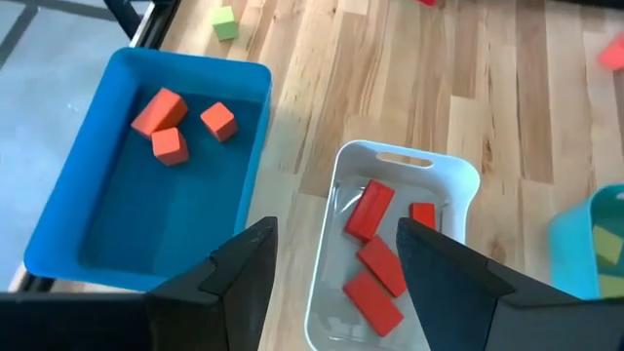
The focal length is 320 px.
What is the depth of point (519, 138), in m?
0.400
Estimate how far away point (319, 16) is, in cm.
46.1
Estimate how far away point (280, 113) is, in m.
0.407
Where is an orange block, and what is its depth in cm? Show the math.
Location: (166, 110)
Edges: (144, 136), (178, 95)
Span in pixels = √((178 - 144)² + (136 - 95)²) = 53 px
Physical span ≈ 6.3 cm
Depth = focal length · physical span / span in pixels = 320 · 6.3 / 53 = 38.0 cm
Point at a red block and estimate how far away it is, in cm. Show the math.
Location: (371, 300)
Edges: (354, 278), (393, 328)
Span in pixels = √((393 - 354)² + (328 - 278)²) = 63 px
Physical span ≈ 6.0 cm
Depth = focal length · physical span / span in pixels = 320 · 6.0 / 63 = 30.5 cm
